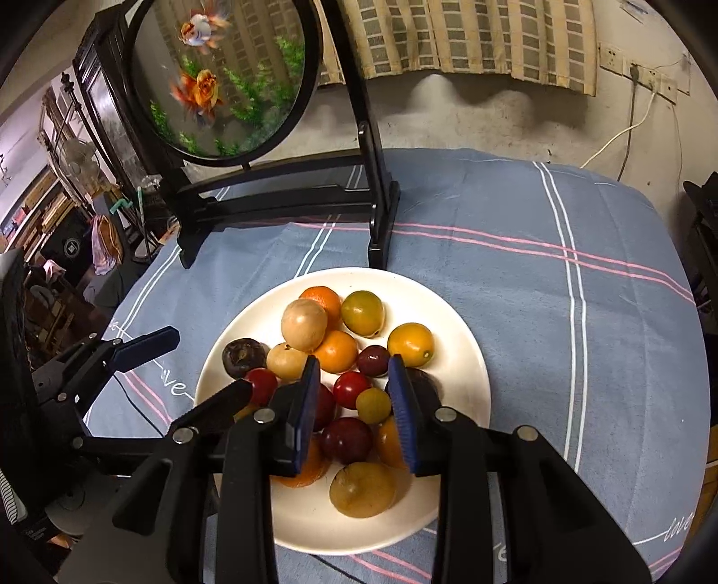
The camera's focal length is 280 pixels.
The picture puts the spot at <553, 216> at a depth of 263 millimeters.
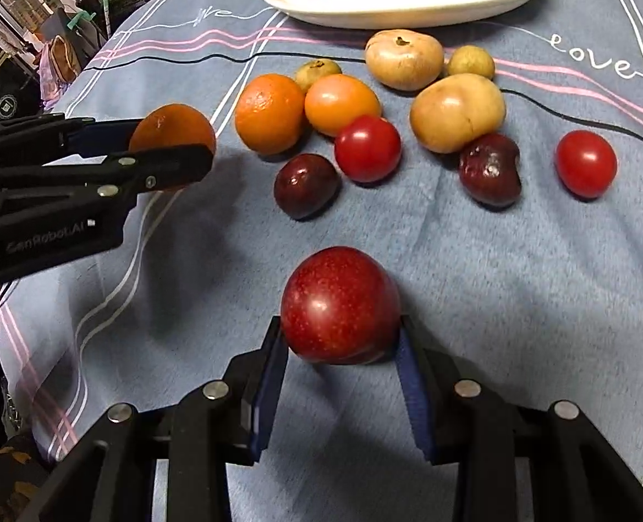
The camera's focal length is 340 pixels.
The picture puts the spot at <237, 200> at a depth of 183 millimeters.
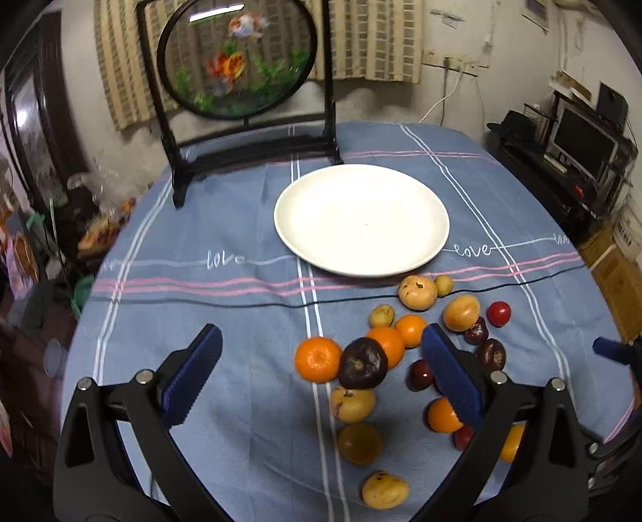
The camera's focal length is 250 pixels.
The picture puts the spot at <387, 89> at a depth of 931 millimeters.
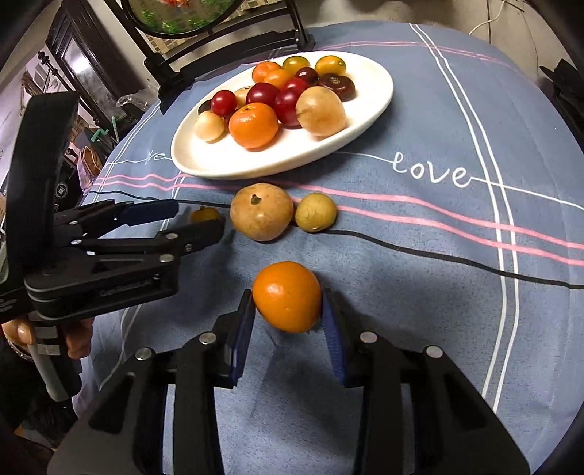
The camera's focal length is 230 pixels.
The picture puts the spot at <119, 148> at a depth of 389 millimeters.
